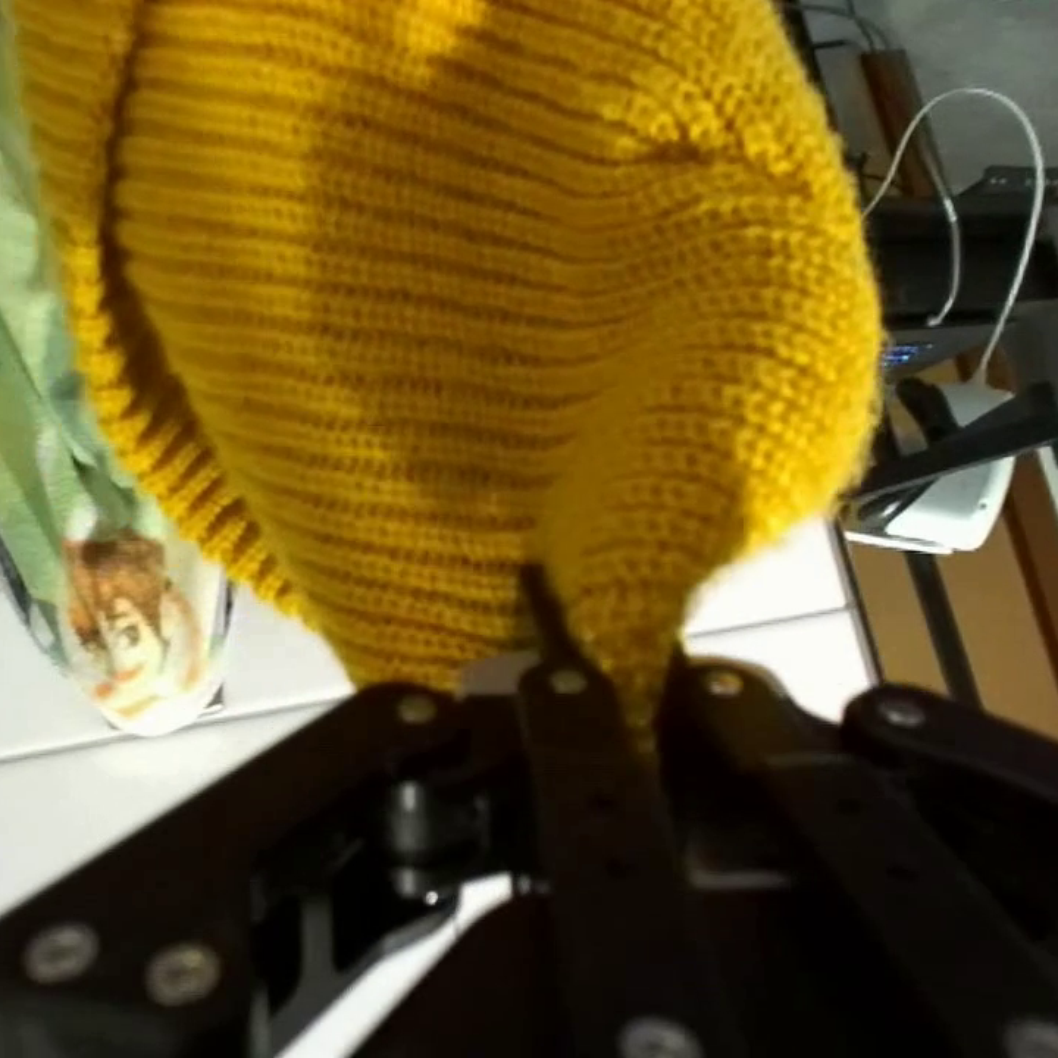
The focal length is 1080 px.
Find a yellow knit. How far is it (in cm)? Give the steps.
Position in the image: (459, 247)
Endpoints: (78, 350), (877, 350)
Span in pixels = 877 - 78 = 799 px
Actual span ≈ 12.3 cm
Depth = focal length · actual span / span in pixels = 1080 · 12.3 / 799 = 16.6 cm
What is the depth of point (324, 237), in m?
0.162
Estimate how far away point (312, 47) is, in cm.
16.4
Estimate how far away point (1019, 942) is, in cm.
7.8
